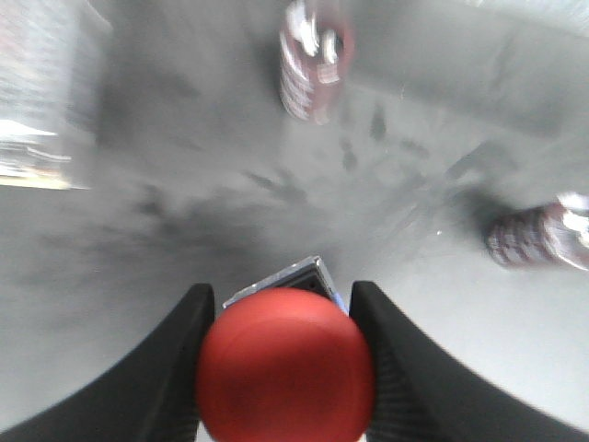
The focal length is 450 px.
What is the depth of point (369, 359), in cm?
9.5
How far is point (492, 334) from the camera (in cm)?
22.5
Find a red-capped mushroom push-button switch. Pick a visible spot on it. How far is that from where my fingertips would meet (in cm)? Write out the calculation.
Where the fingertips would meet: at (285, 314), depth ≈ 12.0 cm
Red-capped mushroom push-button switch: at (284, 369), depth ≈ 8.9 cm
Ahead = object depth - fingertip depth = 8.9 - 12.0 = -3.1 cm
Right of the fingertips ≈ 0.0 cm
Down from the fingertips ≈ 0.3 cm
Total distance = sqrt(ahead^2 + right^2 + down^2) = sqrt((-3.1)^2 + 0.0^2 + 0.3^2) = 3.1 cm
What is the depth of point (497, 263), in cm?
23.3
